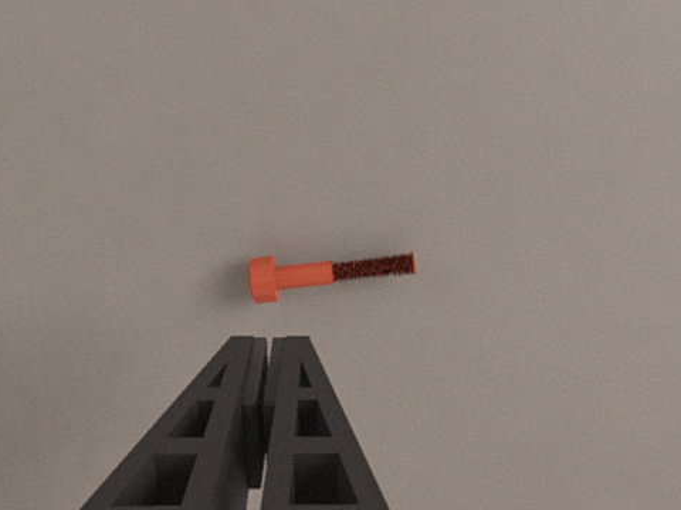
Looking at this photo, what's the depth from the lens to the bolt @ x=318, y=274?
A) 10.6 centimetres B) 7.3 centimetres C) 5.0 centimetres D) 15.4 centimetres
D) 15.4 centimetres
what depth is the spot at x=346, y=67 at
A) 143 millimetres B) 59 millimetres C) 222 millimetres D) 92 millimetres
A) 143 millimetres
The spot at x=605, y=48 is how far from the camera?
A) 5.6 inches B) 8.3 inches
A) 5.6 inches
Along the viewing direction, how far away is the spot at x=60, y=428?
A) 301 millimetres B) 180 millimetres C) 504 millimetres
B) 180 millimetres
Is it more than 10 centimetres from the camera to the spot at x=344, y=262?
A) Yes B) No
A) Yes
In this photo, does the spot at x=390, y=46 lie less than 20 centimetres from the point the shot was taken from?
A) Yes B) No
A) Yes
